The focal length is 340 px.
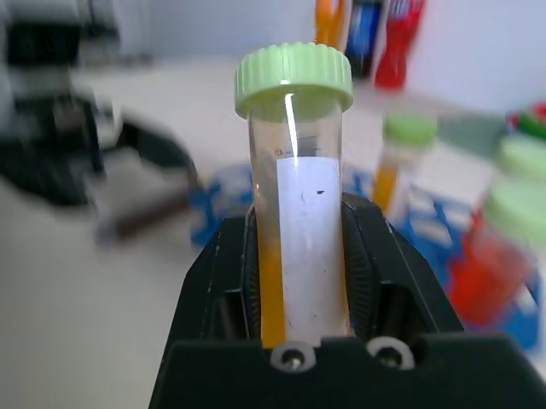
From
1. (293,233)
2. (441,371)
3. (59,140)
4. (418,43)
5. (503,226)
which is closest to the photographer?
(441,371)

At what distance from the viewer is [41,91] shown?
7.48 inches

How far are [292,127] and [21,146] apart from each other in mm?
172

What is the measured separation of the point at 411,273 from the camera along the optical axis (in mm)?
66

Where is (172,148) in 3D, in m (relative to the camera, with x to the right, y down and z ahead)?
(-0.061, -0.035, 0.213)

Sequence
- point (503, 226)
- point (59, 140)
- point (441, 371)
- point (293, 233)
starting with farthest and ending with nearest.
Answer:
point (59, 140) > point (503, 226) > point (293, 233) > point (441, 371)

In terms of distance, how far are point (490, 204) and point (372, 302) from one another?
12.9 cm

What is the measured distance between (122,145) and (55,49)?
66mm

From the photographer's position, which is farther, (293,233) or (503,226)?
(503,226)

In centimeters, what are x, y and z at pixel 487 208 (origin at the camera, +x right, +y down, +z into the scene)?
(10.6, 0.2, 16.4)

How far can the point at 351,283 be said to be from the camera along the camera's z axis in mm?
84

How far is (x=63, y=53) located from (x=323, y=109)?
0.610ft

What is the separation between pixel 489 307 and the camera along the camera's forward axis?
0.581 ft

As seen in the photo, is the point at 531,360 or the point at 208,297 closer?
the point at 208,297

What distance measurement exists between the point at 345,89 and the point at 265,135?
2.3 centimetres

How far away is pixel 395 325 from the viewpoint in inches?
2.62

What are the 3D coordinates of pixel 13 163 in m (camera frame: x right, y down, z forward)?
(-0.131, -0.021, 0.171)

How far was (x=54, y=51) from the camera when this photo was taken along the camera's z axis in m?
0.192

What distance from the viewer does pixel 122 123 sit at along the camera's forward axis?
232 mm

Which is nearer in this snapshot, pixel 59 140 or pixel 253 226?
pixel 253 226

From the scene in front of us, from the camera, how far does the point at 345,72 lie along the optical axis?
0.088 meters

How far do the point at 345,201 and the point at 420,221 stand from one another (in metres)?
0.205

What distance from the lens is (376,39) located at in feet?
2.493
